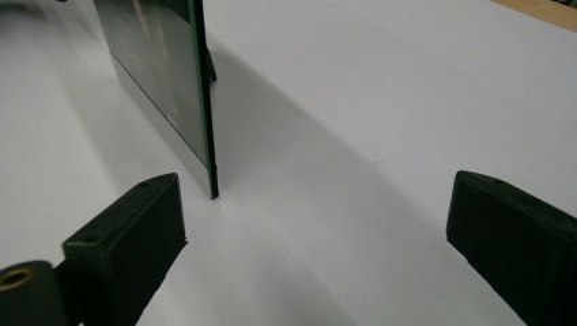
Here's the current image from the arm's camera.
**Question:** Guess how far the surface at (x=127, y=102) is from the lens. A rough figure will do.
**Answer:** 10 inches from the camera.

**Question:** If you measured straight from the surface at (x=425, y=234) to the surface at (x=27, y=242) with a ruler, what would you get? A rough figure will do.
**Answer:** Estimated: 9 inches.

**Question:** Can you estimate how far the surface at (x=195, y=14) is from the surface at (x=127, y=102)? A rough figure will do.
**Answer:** Best guess: 7 inches.

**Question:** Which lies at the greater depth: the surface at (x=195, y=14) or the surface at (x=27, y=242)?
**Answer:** Probably the surface at (x=27, y=242).

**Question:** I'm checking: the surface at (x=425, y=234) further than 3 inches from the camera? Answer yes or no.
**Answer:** Yes

